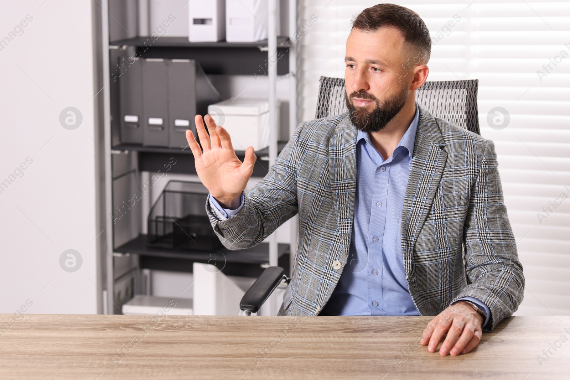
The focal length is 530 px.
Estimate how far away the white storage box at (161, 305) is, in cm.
270.5
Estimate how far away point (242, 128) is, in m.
2.369
